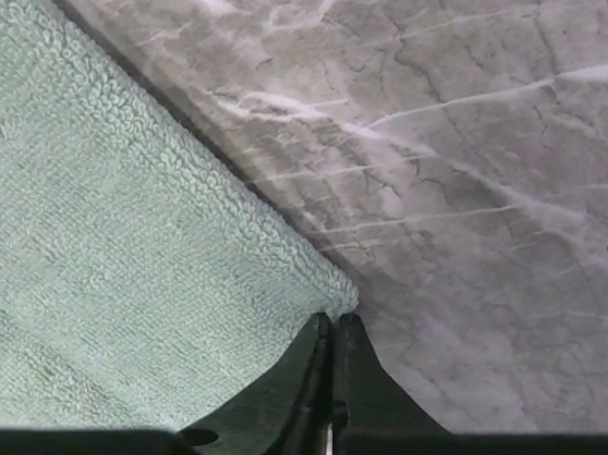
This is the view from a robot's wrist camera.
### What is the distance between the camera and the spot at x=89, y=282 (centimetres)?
It's roughly 14.9 cm from the lens.

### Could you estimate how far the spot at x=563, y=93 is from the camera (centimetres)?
It's 11.0 cm away.

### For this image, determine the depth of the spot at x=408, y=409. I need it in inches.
Roughly 3.3 in from the viewpoint.

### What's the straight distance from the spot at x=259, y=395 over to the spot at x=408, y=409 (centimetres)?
I get 2.3 cm.

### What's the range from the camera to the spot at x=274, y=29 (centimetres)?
The depth is 11.4 cm.

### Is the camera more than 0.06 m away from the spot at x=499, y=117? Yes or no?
Yes.

